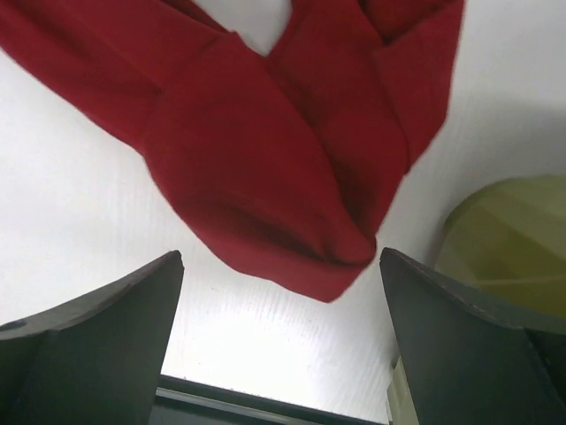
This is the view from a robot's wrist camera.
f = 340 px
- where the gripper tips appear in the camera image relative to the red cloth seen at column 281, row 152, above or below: below
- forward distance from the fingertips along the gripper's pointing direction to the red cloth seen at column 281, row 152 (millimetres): 65
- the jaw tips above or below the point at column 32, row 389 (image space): above
